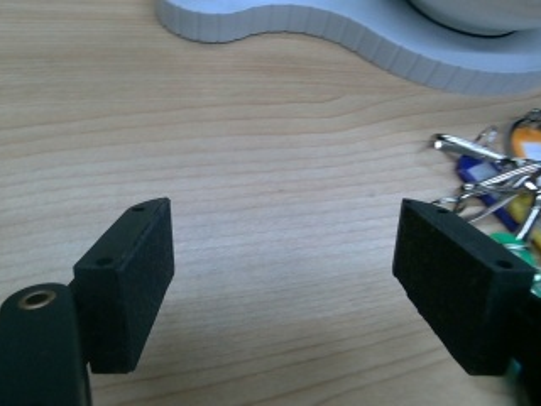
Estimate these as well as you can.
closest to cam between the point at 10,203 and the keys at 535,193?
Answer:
the point at 10,203
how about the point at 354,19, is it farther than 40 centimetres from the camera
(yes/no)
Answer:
no
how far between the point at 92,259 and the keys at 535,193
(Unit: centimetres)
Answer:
~16 centimetres
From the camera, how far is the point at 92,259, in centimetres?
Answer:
~7 centimetres
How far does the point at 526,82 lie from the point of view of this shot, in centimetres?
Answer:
~20 centimetres
